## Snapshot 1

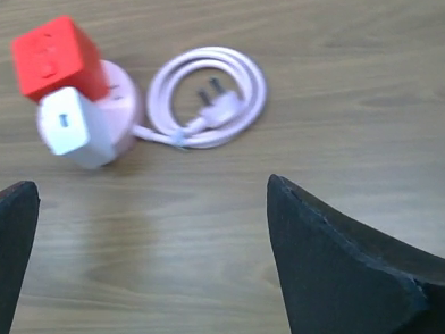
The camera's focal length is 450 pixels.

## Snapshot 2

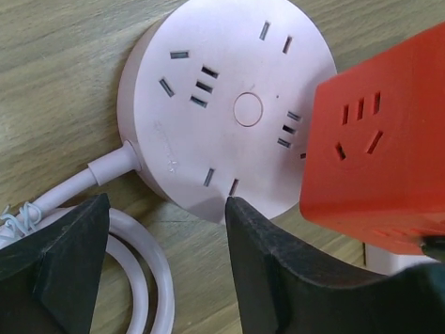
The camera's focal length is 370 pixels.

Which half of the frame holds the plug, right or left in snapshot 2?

right

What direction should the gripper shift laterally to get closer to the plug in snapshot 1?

left

